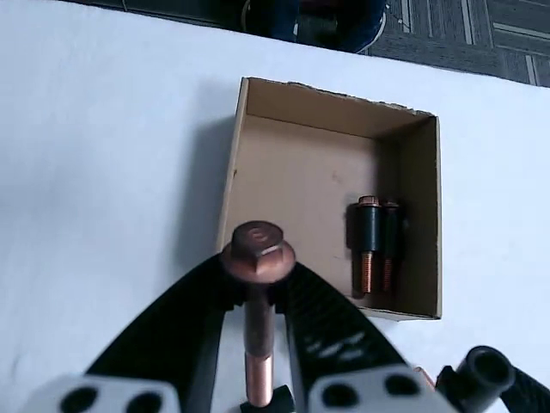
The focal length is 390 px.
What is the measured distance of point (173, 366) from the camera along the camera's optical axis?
84 millimetres

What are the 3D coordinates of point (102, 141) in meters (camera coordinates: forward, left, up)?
(0.321, 0.142, 0.055)

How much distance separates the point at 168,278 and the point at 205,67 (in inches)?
7.70

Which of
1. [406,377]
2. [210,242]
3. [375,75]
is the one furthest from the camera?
[375,75]

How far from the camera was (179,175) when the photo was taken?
0.322m

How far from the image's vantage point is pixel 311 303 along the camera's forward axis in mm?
108

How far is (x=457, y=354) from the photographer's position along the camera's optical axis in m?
0.310

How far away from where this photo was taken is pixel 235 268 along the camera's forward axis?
0.386 feet

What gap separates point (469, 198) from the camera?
1.184ft

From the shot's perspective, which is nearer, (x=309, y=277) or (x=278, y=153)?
(x=309, y=277)

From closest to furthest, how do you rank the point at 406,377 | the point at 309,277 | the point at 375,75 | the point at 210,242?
the point at 406,377
the point at 309,277
the point at 210,242
the point at 375,75

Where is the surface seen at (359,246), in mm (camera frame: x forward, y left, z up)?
(324, -71, -32)

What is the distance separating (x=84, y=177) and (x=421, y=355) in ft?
0.981

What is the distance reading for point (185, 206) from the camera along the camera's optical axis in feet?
1.030

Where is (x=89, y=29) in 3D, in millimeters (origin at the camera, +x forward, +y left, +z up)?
(355, 169, 163)

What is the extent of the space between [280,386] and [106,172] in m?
0.212

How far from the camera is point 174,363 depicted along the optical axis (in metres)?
0.085

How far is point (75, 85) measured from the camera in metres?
0.334

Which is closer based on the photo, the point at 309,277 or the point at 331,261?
the point at 309,277

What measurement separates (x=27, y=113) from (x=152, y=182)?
0.385 feet

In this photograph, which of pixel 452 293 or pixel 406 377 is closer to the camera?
pixel 406 377

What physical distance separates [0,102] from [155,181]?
5.58 inches

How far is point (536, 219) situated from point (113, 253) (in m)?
0.375
